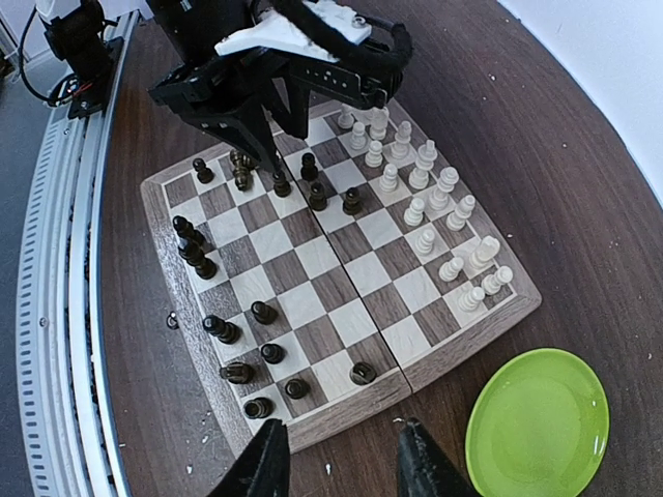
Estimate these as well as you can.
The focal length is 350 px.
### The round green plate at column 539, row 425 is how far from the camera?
Approx. 24.6 centimetres

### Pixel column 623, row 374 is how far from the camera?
Approx. 26.3 centimetres

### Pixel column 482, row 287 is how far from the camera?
Approx. 27.3 centimetres

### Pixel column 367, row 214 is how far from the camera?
Approx. 30.3 centimetres

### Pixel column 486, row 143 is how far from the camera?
Approx. 37.3 centimetres

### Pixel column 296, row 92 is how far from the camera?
Approx. 22.5 centimetres

